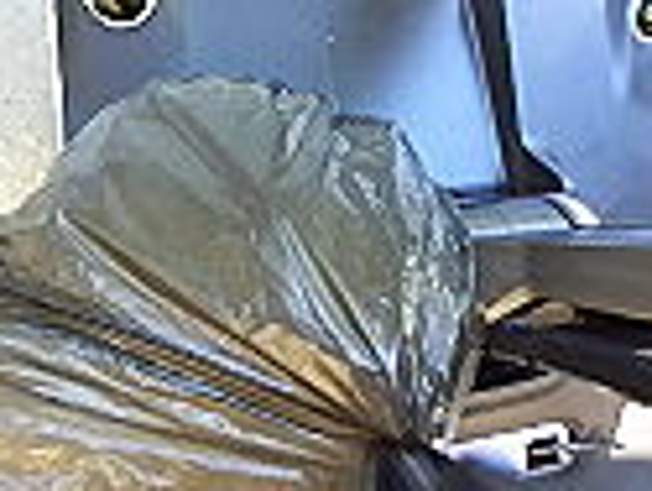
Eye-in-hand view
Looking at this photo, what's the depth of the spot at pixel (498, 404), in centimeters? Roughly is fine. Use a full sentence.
The distance from the camera to the spot at pixel (498, 404) is 45 centimeters.
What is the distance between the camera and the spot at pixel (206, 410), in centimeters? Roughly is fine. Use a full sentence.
From where the picture was taken, the spot at pixel (206, 410) is about 12 centimeters away.
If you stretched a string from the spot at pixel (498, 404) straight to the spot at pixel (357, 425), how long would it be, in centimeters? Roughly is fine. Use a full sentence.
The 3D distance between the spot at pixel (498, 404) and the spot at pixel (357, 425) comes to 37 centimeters.
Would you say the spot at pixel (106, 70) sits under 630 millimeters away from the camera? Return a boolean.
true
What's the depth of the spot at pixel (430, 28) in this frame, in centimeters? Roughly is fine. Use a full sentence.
The spot at pixel (430, 28) appears at a camera distance of 51 centimeters.
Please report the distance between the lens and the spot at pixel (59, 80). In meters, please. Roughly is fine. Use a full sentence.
From where the picture was taken, the spot at pixel (59, 80) is about 0.37 meters away.
